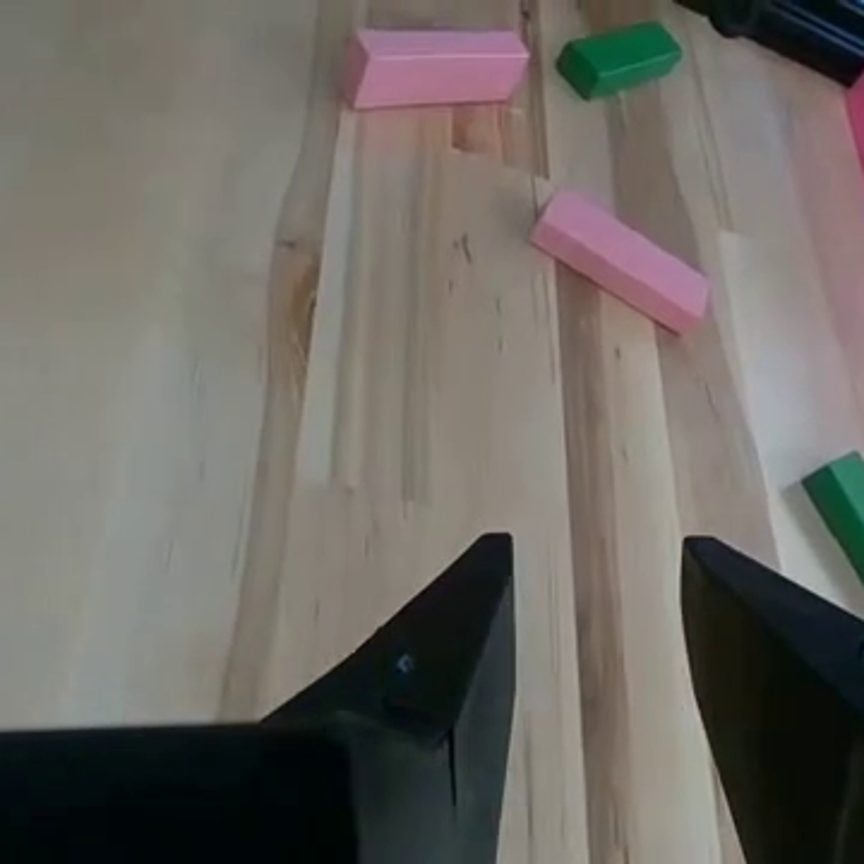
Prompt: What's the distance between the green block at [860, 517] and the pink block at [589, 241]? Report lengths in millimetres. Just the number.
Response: 148

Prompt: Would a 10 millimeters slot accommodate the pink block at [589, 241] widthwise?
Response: no

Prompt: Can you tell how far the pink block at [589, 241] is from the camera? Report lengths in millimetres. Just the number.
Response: 301

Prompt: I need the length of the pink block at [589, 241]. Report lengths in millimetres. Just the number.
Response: 73

